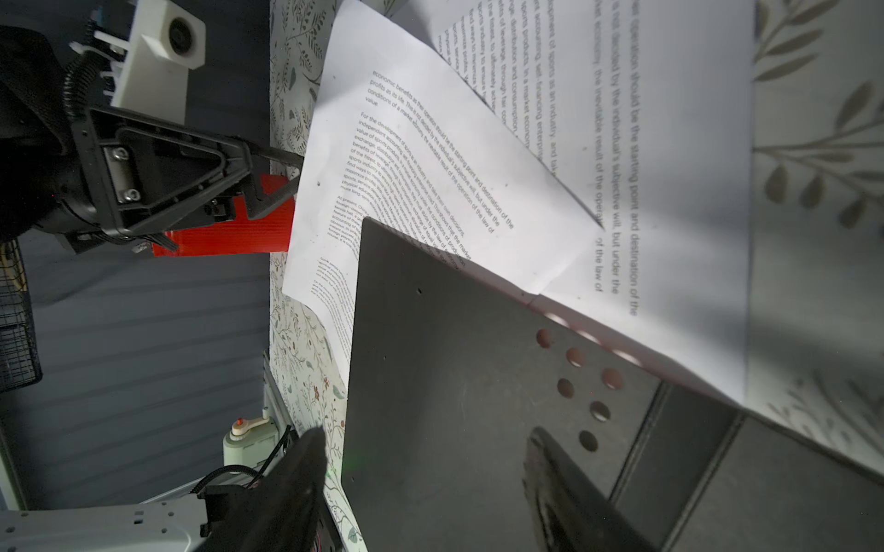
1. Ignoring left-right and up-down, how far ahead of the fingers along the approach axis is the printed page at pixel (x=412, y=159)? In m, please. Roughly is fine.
0.17
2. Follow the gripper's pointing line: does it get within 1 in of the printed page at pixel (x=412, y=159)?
no
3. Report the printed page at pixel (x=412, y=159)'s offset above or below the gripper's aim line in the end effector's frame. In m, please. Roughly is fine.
up 0.05
